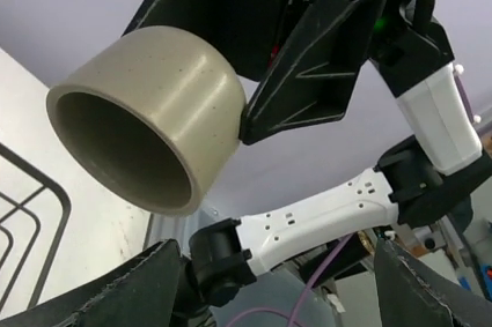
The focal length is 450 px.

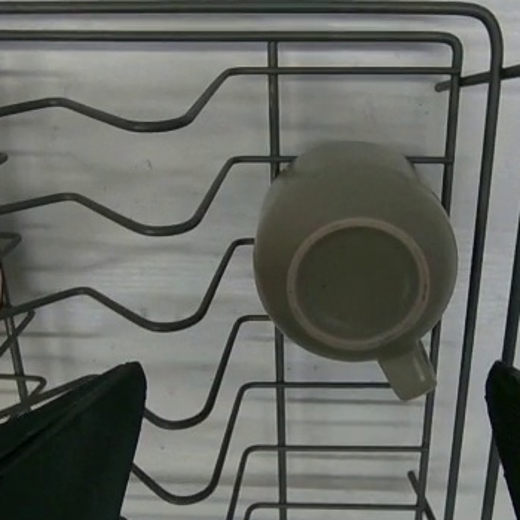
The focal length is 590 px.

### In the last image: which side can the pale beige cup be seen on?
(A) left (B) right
B

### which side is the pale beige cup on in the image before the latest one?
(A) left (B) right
A

